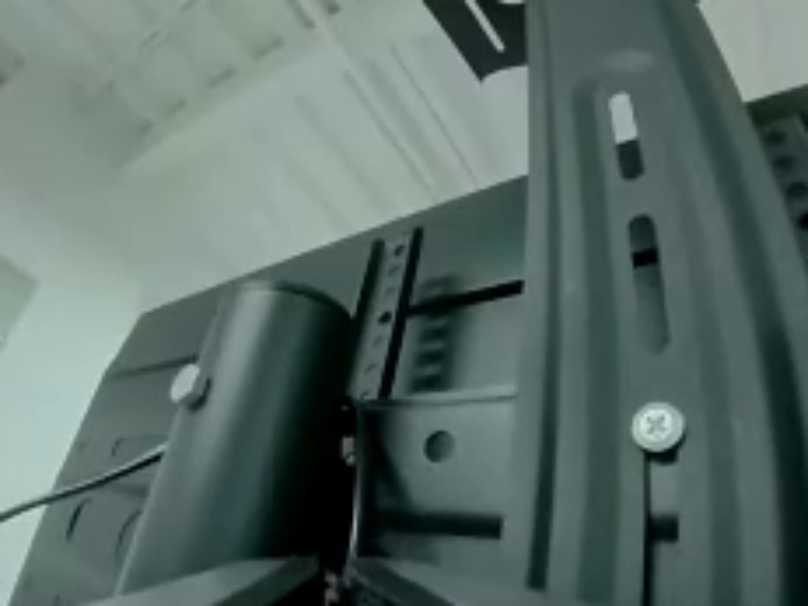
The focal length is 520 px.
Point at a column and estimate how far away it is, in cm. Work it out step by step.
Position in the image: (243, 439)
Opposite edges: (172, 427), (330, 472)
Apparent size = sqrt((330 - 172)^2 + (472 - 427)^2) = 164 px
Physical size: about 4.8 cm
Distance from the camera = focal length * physical size / apparent size = 520 * 4.8 / 164 = 15.2 cm
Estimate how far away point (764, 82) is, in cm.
130.2
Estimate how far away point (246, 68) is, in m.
1.746
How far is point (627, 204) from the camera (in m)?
0.142
